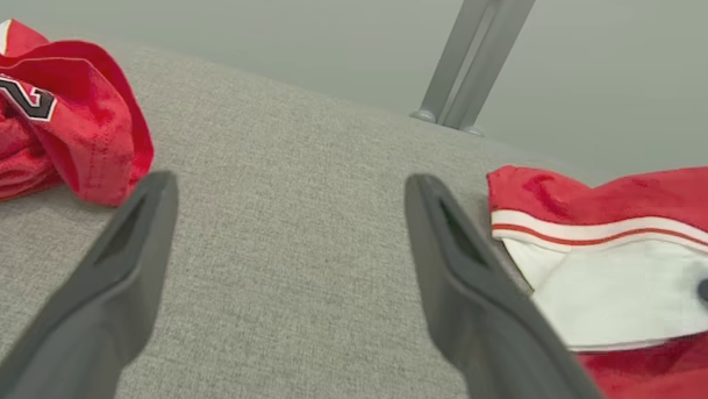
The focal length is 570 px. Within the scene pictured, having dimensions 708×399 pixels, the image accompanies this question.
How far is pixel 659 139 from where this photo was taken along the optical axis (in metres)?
0.829

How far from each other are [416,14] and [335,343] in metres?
0.575

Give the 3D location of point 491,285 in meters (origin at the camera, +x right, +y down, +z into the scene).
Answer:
(0.019, 0.012, 0.083)

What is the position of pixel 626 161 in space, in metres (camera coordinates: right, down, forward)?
(0.374, -0.056, 0.845)

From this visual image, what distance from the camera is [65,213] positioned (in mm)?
255

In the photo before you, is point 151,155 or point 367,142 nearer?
point 151,155

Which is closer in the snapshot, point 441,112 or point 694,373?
point 694,373

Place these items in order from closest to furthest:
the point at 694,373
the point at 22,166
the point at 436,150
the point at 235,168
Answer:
the point at 22,166, the point at 694,373, the point at 235,168, the point at 436,150

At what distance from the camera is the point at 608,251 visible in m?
0.312

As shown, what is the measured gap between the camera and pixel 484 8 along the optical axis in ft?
2.395

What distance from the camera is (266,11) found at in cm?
72.4

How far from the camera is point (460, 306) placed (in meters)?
0.083

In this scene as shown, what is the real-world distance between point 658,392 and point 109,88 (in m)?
0.273

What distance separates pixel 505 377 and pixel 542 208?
283 mm

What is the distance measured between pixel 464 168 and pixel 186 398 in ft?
0.867

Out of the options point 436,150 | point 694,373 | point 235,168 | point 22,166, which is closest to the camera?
point 22,166

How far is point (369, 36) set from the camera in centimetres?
74.8

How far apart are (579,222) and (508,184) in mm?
42

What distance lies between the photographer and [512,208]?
0.336 m

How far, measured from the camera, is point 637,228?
0.318 metres

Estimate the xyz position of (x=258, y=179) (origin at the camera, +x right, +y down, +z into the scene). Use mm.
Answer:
(-54, -11, 320)

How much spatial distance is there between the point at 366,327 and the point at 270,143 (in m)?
0.145

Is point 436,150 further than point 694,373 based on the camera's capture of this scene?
Yes
